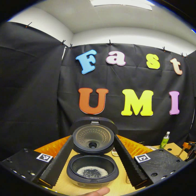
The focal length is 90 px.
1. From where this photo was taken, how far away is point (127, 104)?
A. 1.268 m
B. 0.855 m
B. 0.855 m
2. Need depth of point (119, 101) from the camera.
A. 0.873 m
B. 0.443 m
A. 0.873 m
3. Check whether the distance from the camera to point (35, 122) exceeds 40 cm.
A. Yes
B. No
A. Yes
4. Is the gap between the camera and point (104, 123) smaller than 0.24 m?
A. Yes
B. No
B. No
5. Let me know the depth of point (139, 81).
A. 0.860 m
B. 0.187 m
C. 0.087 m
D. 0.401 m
A. 0.860 m
